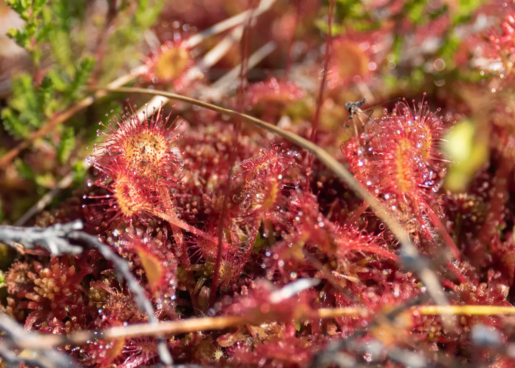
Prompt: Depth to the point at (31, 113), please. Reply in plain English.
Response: Approximately 9 centimeters.

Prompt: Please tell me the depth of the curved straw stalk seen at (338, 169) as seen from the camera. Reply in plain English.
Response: The camera is 6 centimeters from the curved straw stalk seen at (338, 169).

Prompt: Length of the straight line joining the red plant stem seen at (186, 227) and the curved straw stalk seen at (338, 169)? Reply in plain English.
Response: The distance is about 2 centimeters.

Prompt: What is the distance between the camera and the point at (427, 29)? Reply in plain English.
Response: The point at (427, 29) sits about 12 centimeters away.

